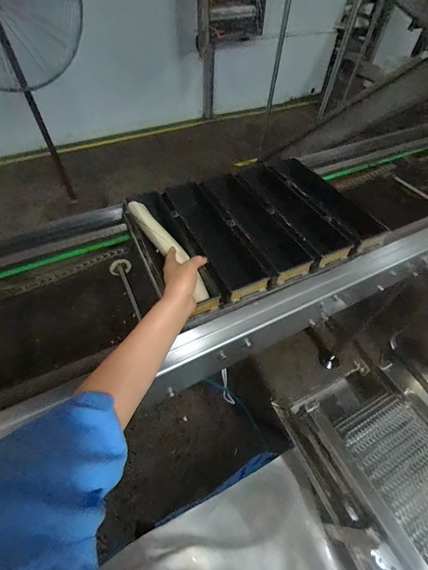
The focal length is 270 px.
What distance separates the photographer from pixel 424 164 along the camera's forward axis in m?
1.156

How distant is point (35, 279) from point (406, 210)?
136.2cm

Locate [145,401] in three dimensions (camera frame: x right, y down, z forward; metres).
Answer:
(-0.138, 0.234, 0.550)

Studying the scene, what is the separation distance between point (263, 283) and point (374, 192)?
0.871m

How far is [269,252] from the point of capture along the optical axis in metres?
0.625

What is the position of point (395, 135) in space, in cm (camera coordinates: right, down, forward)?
(77.8, -64.3, 117.3)

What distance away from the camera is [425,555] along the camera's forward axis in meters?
0.397

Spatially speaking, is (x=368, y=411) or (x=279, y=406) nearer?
(x=368, y=411)

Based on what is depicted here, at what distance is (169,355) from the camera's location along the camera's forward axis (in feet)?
1.669

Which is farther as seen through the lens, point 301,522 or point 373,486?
point 301,522

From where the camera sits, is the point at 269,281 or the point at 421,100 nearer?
the point at 269,281

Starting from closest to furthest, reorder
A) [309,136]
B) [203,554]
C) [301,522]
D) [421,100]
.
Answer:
[203,554]
[301,522]
[421,100]
[309,136]

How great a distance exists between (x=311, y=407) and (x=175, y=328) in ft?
0.981

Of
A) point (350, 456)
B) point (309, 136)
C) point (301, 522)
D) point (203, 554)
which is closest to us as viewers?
point (203, 554)

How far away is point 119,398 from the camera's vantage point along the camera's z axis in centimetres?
37.7

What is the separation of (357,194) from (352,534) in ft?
3.525

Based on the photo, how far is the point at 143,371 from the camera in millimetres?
392

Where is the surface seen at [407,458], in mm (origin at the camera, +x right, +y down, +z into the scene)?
(333, 299, 469)

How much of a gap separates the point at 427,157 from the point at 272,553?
1.440 m

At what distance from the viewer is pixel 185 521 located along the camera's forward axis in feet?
1.548

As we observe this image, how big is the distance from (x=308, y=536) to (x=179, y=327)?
498mm

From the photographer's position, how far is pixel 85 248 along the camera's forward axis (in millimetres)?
717

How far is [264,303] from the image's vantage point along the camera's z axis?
0.575 metres
